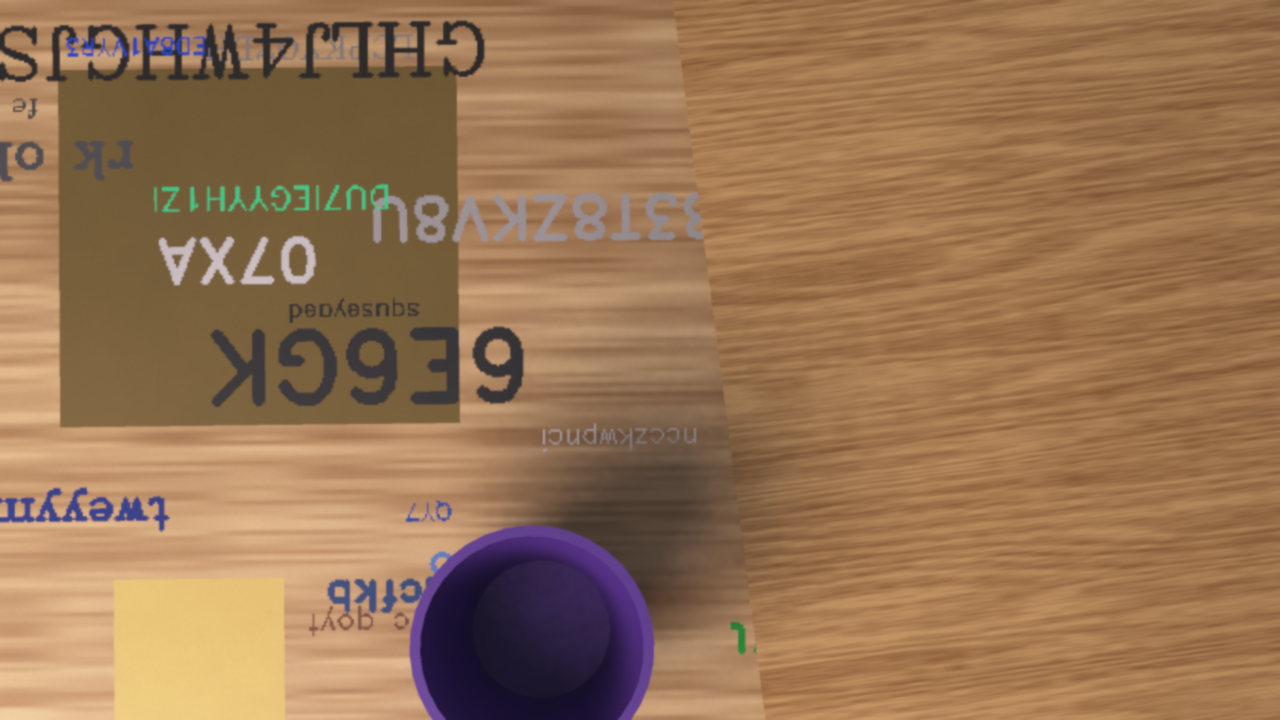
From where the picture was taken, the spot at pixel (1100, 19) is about 86.2 cm away.
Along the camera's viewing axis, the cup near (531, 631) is 85.4 cm out.
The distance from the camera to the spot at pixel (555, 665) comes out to 85.4 cm.
